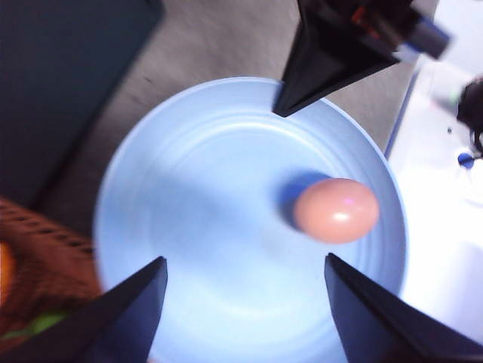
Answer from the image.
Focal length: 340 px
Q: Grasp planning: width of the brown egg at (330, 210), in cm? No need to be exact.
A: approx. 5 cm
